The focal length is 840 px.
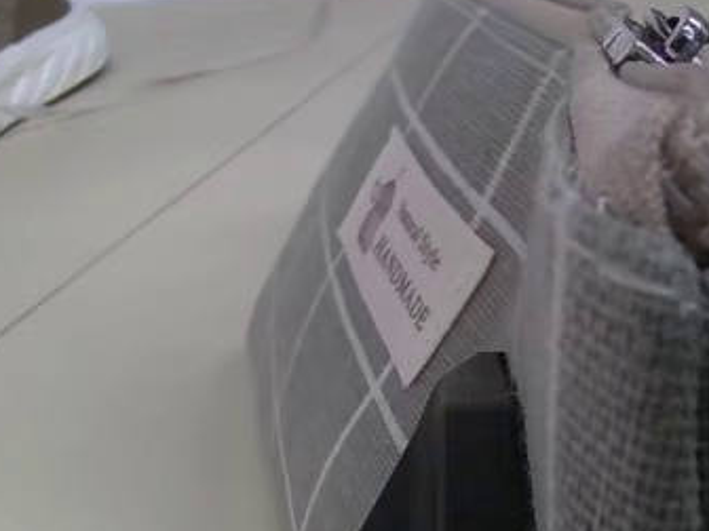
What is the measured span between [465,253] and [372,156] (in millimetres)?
54

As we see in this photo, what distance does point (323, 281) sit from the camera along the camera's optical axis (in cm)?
18.0

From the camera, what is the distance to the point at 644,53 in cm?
6.7

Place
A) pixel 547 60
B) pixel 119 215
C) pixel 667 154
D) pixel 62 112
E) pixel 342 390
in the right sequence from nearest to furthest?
pixel 667 154
pixel 547 60
pixel 342 390
pixel 119 215
pixel 62 112

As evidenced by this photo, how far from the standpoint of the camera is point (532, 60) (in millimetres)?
129

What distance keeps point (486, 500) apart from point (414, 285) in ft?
0.26

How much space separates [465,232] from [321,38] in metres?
0.43

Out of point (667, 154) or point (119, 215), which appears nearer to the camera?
point (667, 154)

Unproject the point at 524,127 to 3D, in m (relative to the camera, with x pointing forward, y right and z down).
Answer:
(0.125, 0.026, -0.021)

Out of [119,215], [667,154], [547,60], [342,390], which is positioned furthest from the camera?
[119,215]

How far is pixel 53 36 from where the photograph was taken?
1.698 ft

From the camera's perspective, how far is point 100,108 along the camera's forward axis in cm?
49.2

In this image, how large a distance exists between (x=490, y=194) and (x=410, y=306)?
0.080 feet

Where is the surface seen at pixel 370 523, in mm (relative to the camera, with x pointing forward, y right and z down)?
(67, 1, 21)

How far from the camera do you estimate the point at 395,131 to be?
16.8 cm

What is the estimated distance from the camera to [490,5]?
5.96 inches

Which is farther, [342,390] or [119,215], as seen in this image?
[119,215]

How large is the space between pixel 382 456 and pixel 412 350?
0.061 feet

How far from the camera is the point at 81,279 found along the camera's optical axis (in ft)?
1.03

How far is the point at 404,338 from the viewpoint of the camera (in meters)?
0.14

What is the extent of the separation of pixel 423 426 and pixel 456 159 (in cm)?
7.5

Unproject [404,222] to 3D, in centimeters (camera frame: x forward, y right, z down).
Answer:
(15.0, 0.9, -0.8)

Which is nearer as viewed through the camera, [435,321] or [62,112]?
[435,321]
